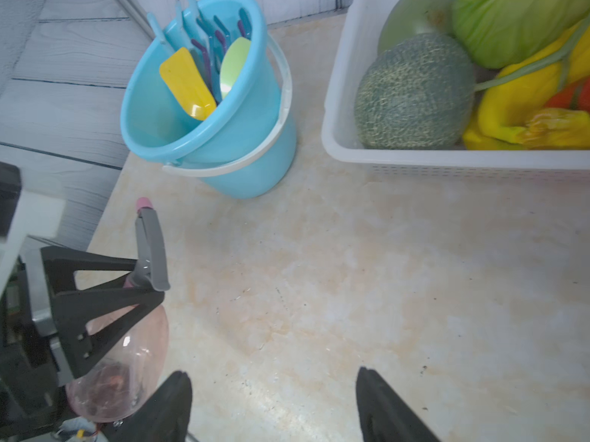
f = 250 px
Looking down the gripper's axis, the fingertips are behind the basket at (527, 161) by 13.3 centimeters.
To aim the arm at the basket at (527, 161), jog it 19.1 centimeters to the right and 4.5 centimeters up.
